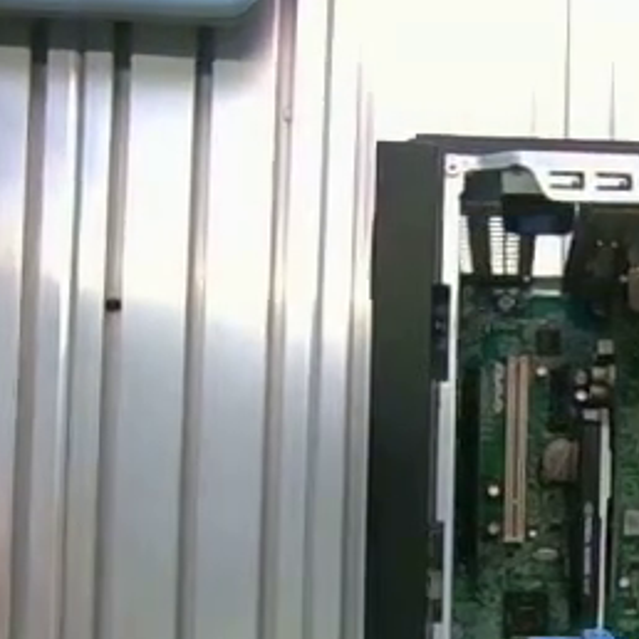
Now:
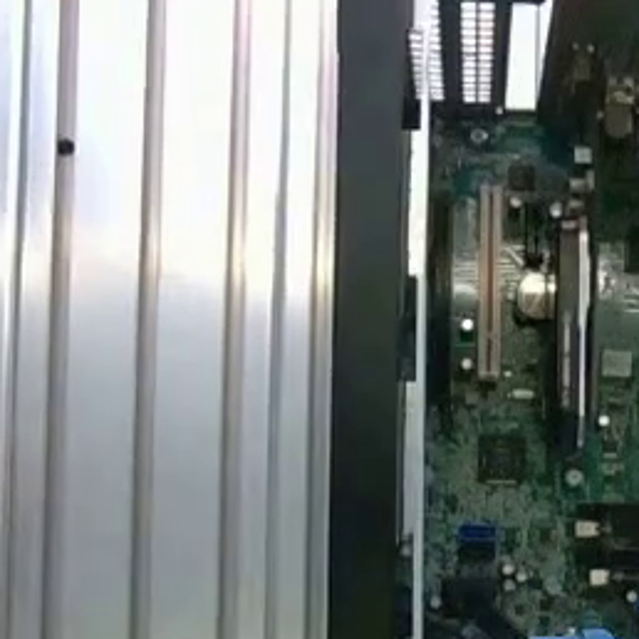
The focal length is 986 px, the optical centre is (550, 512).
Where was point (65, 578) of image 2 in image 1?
out of view
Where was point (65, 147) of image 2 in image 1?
[113, 305]
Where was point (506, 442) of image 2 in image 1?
[530, 599]
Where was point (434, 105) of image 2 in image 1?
[464, 279]
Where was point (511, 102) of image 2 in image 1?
[537, 271]
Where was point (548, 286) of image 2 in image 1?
[572, 449]
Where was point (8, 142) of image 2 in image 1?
[59, 303]
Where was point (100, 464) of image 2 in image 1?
[144, 612]
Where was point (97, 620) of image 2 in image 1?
out of view
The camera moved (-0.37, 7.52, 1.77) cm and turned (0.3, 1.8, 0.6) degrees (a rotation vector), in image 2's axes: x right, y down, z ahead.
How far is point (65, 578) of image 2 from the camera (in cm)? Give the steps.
Match in image 1: out of view, so can't triangulate
Estimated depth ≈ 44.6 cm
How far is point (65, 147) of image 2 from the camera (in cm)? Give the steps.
Match in image 1: (113, 305)
Lens distortion: too large to triangulate
Estimated depth ≈ 45.9 cm
